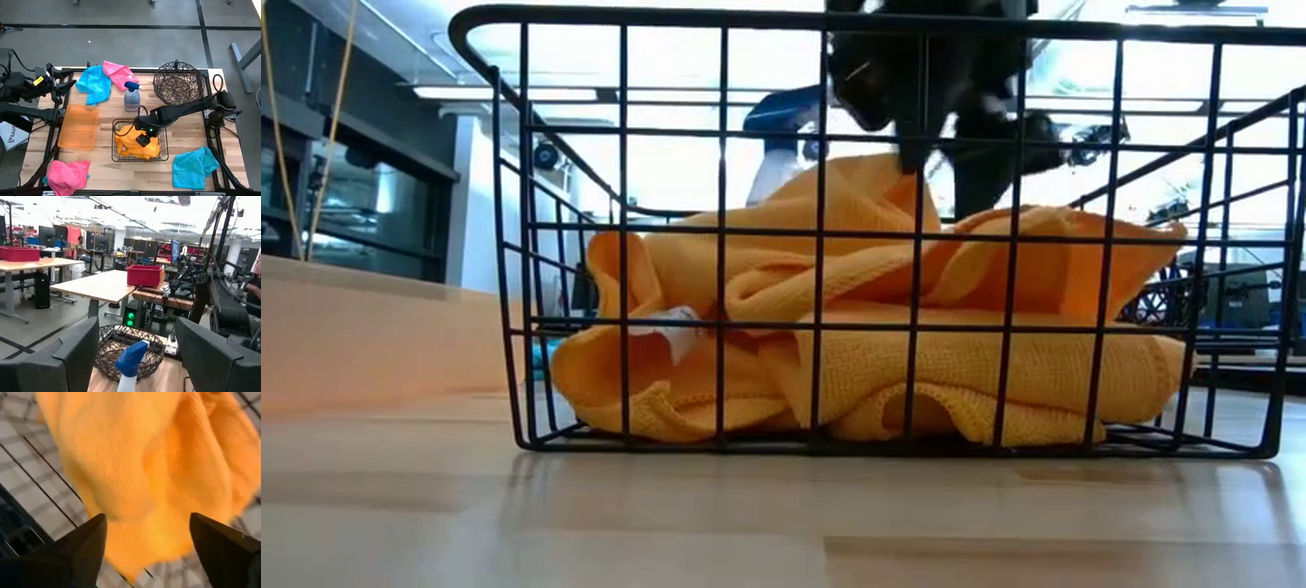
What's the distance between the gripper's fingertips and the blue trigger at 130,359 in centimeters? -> 27.1 cm away.
